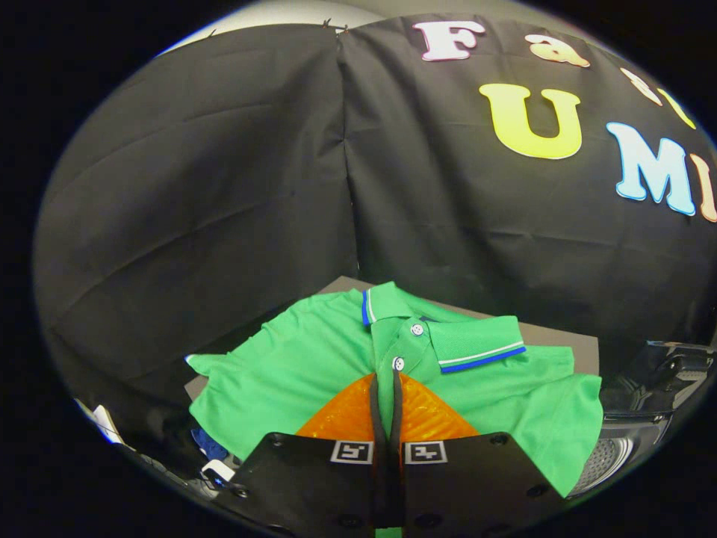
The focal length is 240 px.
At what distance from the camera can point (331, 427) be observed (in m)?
0.080

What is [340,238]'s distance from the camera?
33.79 inches

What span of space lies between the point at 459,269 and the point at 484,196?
0.320 metres

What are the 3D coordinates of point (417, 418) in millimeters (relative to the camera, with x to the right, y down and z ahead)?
(23, 73, 84)

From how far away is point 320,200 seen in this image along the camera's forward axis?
2.483ft

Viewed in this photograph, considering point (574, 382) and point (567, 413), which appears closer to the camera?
point (567, 413)

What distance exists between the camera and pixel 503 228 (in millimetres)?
685

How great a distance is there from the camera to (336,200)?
0.802 meters

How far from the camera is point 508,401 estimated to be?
0.131 meters

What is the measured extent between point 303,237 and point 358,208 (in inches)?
9.94

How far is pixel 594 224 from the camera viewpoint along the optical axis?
47.3 centimetres

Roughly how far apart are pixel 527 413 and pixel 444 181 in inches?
30.98

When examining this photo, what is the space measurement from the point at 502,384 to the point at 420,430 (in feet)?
0.406

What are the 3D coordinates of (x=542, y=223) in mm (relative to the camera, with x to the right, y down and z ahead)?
(567, -177, 596)

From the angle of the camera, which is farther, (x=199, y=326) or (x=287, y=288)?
(x=287, y=288)

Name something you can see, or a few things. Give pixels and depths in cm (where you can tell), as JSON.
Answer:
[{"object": "green polo shirt", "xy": [326, 373]}, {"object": "grey board", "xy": [579, 351], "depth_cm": 16.5}]

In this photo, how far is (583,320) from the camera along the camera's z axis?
578mm

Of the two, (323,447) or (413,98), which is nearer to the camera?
(323,447)
